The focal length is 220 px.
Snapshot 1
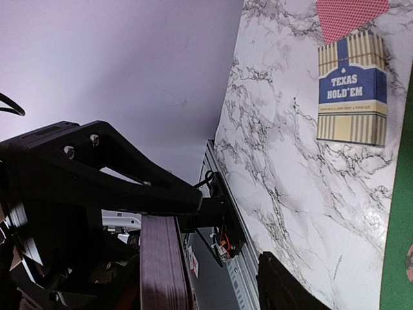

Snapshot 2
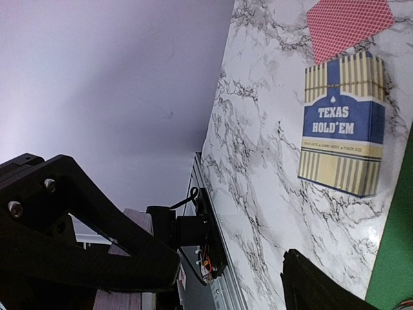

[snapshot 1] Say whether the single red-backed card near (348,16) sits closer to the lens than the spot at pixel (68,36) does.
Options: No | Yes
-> Yes
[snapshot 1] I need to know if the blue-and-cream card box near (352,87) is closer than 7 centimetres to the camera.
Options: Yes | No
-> No
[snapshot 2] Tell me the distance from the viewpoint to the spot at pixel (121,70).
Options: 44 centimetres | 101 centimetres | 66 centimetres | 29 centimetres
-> 44 centimetres
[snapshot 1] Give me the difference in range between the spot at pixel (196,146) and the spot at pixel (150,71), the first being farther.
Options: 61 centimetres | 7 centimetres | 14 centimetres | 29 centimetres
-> 14 centimetres
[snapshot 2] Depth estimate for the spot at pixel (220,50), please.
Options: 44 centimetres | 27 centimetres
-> 44 centimetres
